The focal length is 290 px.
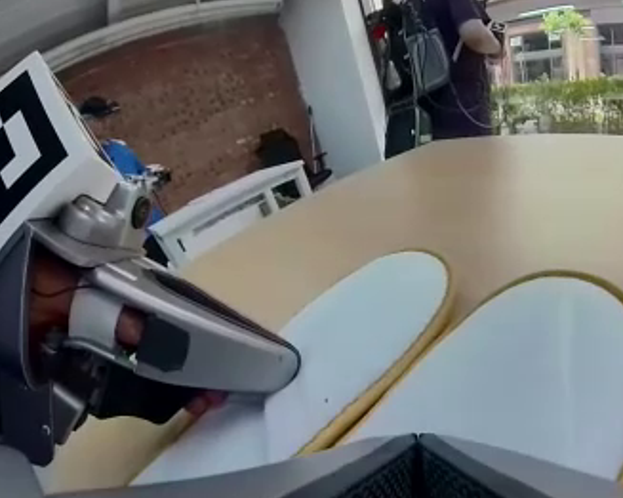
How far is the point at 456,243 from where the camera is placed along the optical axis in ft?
0.720

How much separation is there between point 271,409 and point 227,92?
11.991 feet

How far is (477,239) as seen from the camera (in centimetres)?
21.3

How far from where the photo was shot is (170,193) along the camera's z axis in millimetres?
3048

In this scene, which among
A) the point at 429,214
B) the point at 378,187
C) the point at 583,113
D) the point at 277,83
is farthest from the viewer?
the point at 277,83

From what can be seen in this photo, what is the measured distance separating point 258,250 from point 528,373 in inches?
14.68

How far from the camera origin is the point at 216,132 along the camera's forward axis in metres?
3.203

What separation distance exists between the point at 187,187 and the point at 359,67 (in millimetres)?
2070

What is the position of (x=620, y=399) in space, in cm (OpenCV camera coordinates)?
(11.8, 5.9, 5.8)

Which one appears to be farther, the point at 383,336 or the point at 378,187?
the point at 378,187

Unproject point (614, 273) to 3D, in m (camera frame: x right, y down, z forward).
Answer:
(0.179, 0.008, 0.108)

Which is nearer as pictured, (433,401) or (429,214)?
(433,401)

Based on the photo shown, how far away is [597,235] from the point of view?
0.145 m

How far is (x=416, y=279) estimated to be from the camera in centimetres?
17.8

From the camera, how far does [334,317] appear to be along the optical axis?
0.608 ft

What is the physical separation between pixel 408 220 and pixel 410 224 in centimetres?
1.5

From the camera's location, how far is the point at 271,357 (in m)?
0.146

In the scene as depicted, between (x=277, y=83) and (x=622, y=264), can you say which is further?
(x=277, y=83)

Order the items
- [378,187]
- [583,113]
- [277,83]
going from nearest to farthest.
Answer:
[378,187] < [583,113] < [277,83]

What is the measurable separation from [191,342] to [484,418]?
0.128m

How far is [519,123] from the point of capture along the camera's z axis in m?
1.794

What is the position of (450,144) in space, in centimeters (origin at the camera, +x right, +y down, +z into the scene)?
(36.1, -30.5, 71.8)

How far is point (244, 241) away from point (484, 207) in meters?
0.373
